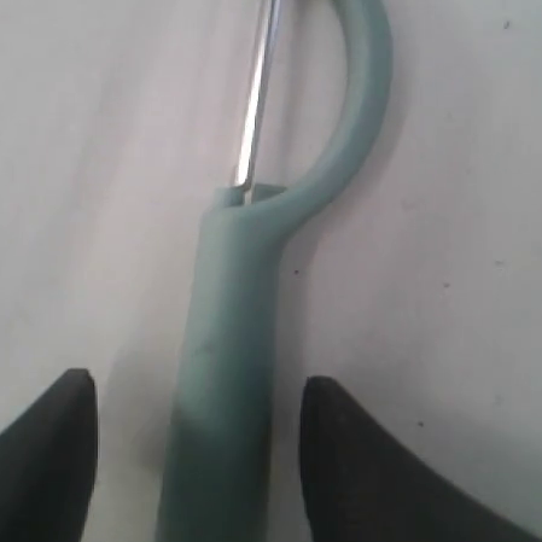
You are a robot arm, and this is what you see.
Does the hand show up to the right of the metal blade @ [251, 109] in the frame? Answer: No
Does the gripper's pointing line miss the teal peeler @ [234, 361] by more than 30 millimeters? Answer: No
Quick check: if the gripper pushes 17 millimeters straight ahead, do the fingertips stop short of the metal blade @ [251, 109]? Answer: Yes
As seen in the frame, should the teal peeler @ [234, 361] be carried up or down to reach the metal blade @ [251, 109]? Answer: Up
